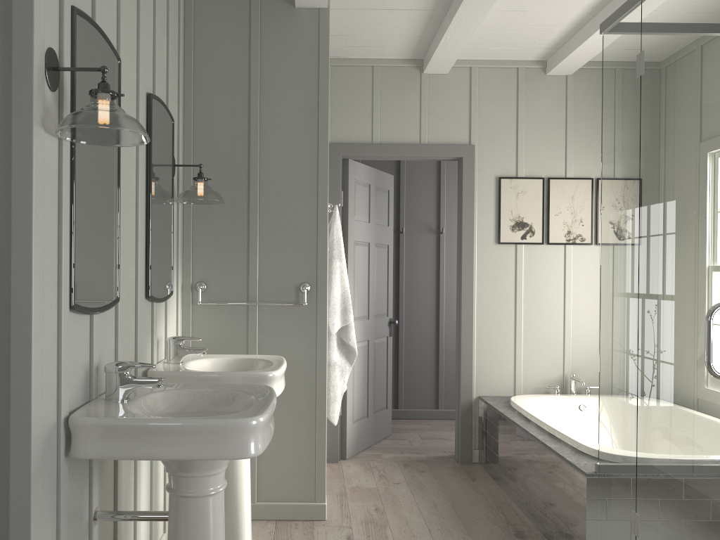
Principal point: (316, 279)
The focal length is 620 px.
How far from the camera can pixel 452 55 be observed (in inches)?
154

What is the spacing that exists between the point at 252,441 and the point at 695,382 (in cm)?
140

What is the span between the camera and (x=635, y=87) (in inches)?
92.4

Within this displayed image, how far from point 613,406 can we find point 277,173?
1915 millimetres

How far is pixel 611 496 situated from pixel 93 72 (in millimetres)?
2469

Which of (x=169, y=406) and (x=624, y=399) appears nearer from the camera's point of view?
(x=169, y=406)

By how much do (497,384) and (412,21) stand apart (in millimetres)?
2433

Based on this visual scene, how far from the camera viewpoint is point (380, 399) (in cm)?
483

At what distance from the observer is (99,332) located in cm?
198

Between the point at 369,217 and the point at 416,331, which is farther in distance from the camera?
the point at 416,331

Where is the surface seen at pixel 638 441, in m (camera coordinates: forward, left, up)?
(2.31, -1.19, -0.60)

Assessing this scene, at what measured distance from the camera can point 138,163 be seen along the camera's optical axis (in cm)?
238

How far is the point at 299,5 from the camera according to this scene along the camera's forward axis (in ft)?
10.6

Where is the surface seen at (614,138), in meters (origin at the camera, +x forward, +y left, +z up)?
(2.50, -1.20, 0.57)

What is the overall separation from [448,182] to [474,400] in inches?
84.9

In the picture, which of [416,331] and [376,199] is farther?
[416,331]

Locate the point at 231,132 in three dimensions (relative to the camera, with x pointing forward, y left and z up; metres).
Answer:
(3.26, 0.44, 0.77)

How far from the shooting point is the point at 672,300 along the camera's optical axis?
2.09m

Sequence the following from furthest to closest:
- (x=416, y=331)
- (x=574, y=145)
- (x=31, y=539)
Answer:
(x=416, y=331), (x=574, y=145), (x=31, y=539)

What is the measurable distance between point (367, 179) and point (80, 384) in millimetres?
3148

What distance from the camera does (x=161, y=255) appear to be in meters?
2.71

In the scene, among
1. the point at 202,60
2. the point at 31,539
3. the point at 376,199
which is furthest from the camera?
the point at 376,199

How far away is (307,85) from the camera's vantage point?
326 centimetres
